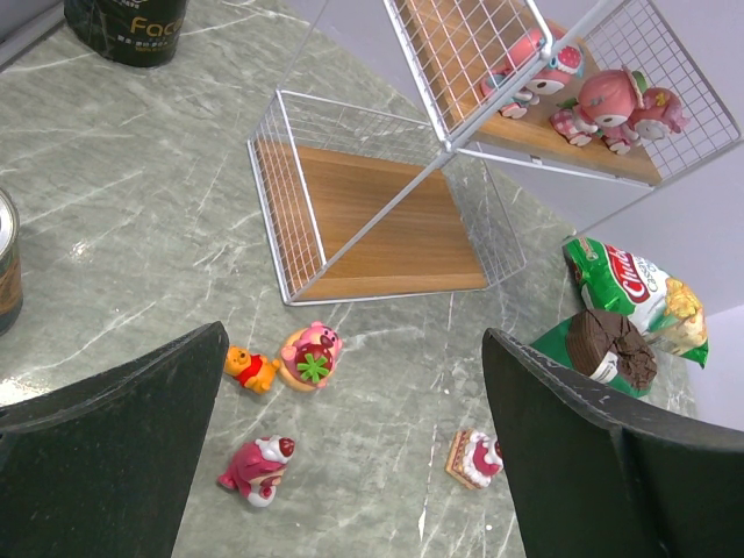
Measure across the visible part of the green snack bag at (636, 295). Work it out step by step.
True size ≈ 25.6 cm
Edges: (565, 252), (705, 336)
Size in pixels = √((705 - 565)² + (336 - 252)²) = 163 px
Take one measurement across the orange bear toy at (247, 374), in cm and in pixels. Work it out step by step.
True size ≈ 2.7 cm
Edges: (244, 386), (255, 354)
Size in pixels = √((255 - 244)² + (386 - 354)²) = 34 px
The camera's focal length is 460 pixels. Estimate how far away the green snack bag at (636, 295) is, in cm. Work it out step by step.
Depth = focal length · true size / size in pixels = 460 · 25.6 / 163 = 72.2 cm
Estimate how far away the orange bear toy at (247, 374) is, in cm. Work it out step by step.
Depth = focal length · true size / size in pixels = 460 · 2.7 / 34 = 36.5 cm
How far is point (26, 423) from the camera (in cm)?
7.0
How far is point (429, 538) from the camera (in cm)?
42.3
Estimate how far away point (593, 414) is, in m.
0.078
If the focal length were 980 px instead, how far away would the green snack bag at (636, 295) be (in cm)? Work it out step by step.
Depth = focal length · true size / size in pixels = 980 · 25.6 / 163 = 153.9 cm
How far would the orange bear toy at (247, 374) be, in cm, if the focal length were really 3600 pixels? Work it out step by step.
Depth = focal length · true size / size in pixels = 3600 · 2.7 / 34 = 285.9 cm
